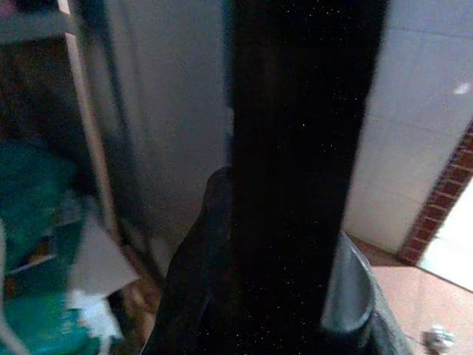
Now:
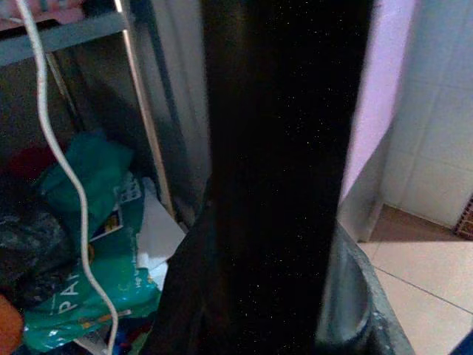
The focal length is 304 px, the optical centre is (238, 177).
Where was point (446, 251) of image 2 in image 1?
[389, 275]
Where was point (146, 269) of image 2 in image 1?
[78, 310]
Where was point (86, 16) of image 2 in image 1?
[21, 13]
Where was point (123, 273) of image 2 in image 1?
[49, 312]
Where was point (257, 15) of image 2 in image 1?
on the gripper
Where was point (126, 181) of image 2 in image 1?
[64, 200]
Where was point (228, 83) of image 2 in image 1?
on the gripper
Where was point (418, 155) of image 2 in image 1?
[368, 183]
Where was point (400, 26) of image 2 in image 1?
hidden
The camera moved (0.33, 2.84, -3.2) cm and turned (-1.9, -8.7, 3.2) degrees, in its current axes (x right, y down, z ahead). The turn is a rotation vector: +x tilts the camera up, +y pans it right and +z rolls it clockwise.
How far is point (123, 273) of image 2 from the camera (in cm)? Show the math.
Match in image 1: (49, 312)
Lens distortion: small
Without the rotation = (49, 312) rotated by (1.9, 8.7, -3.2) degrees = (117, 299)
Parallax in y = 299 - 273 = 26 px
Pixels from centre = 299 - 177 = 122 px
Depth = (focal length × move down - pixels from centre × move ahead) / parallax = (304 × 2.84 - 122 × (-3.2)) / 26 = (863.36 - (-390.4)) / 26 = 1253.76 / 26 = 48.2 cm
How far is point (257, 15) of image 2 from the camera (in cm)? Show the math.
Match in image 1: it moves with the camera, so can't triangulate
Estimated depth ≈ 4.5 cm
